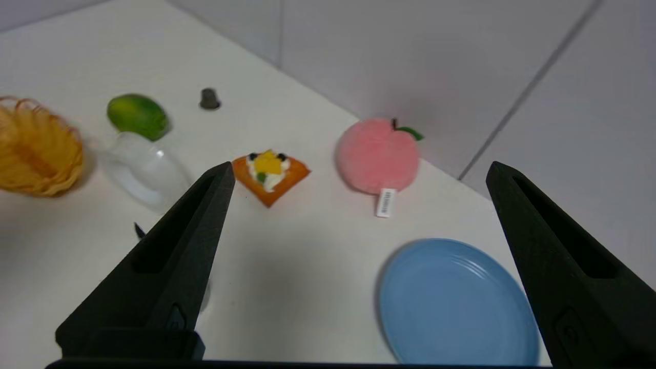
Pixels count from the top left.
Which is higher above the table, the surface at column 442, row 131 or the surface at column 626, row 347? Of the surface at column 442, row 131 and the surface at column 626, row 347, the surface at column 626, row 347 is higher.
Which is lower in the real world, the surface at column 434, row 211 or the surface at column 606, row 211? The one that's lower is the surface at column 434, row 211.
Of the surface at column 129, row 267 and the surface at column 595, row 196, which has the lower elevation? Of the surface at column 129, row 267 and the surface at column 595, row 196, the surface at column 595, row 196 is lower.
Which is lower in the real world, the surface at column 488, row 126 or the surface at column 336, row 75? Of the surface at column 488, row 126 and the surface at column 336, row 75, the surface at column 336, row 75 is lower.
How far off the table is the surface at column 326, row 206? The surface at column 326, row 206 is 0.0cm above the table.
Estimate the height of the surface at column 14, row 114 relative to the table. The surface at column 14, row 114 is 4.0cm above the table.
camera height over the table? The camera is 41.0cm above the table.
